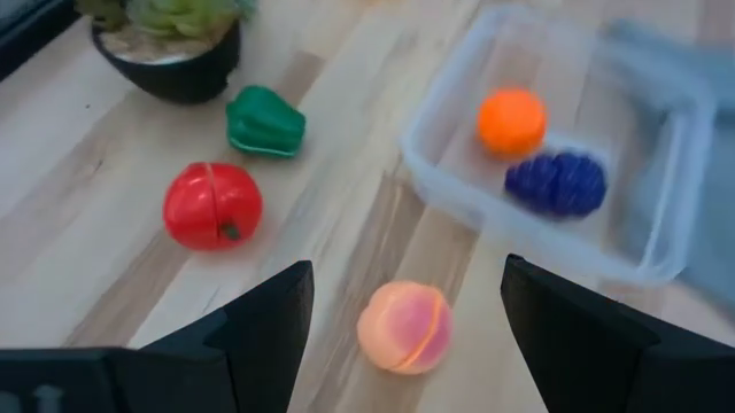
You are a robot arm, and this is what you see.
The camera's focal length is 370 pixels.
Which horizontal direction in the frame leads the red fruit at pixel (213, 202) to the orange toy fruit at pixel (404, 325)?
Right
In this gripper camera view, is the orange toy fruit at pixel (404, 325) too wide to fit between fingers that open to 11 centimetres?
No
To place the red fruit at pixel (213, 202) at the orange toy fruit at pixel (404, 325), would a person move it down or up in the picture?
Down
